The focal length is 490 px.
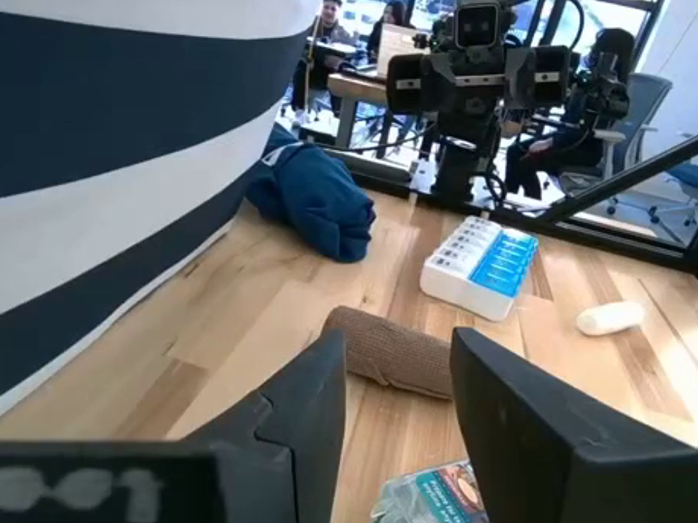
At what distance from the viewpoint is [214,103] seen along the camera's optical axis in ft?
0.912

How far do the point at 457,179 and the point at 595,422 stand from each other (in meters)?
0.684

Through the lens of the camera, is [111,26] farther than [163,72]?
No

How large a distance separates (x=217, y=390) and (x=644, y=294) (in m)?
0.530

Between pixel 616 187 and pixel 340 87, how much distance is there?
1.539 meters

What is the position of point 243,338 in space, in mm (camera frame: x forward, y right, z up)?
(368, -79, -58)

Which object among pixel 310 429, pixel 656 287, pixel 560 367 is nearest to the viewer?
pixel 310 429

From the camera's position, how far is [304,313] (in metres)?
0.414

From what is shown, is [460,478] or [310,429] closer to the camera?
[310,429]

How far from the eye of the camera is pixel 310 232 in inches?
20.32

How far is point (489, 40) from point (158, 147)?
416 millimetres

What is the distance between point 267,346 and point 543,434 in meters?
0.314

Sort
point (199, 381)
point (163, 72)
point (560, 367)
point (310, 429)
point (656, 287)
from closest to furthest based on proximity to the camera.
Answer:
1. point (310, 429)
2. point (163, 72)
3. point (199, 381)
4. point (560, 367)
5. point (656, 287)

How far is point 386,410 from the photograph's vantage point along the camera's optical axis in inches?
12.91

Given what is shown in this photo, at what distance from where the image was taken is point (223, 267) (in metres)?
0.455

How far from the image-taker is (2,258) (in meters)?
0.196

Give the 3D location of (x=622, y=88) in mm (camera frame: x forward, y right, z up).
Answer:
(584, 330, 208)

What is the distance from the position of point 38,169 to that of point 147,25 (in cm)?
6.8

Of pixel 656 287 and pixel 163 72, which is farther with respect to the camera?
pixel 656 287

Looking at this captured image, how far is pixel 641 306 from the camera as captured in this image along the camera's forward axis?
52.0 cm

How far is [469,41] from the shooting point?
53.4cm

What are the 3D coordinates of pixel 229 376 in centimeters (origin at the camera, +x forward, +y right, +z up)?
(32.8, -7.9, -7.7)

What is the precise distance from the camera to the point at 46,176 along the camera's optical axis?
0.626ft
